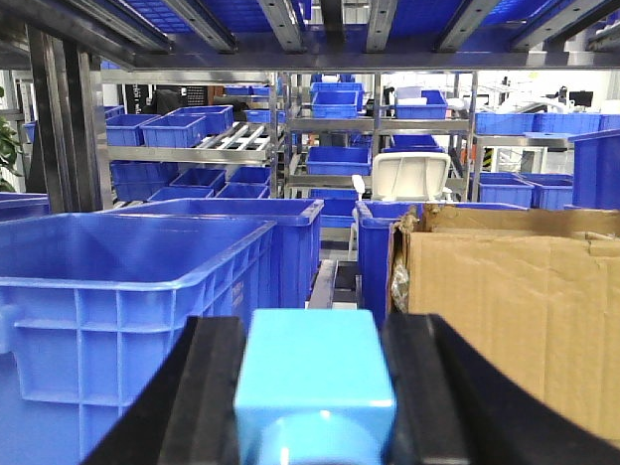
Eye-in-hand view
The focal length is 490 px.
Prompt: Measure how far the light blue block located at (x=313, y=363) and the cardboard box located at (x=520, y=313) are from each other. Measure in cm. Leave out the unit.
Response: 35.3

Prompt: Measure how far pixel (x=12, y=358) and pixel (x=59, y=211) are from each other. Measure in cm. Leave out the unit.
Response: 77.7

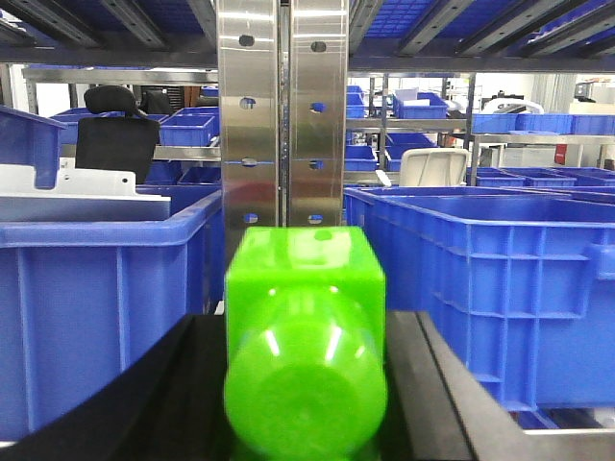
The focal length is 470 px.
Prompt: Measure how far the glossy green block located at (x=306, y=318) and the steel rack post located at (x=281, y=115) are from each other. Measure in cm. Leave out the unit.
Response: 37.7

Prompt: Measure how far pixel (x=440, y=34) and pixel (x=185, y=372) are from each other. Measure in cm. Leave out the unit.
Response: 111.3

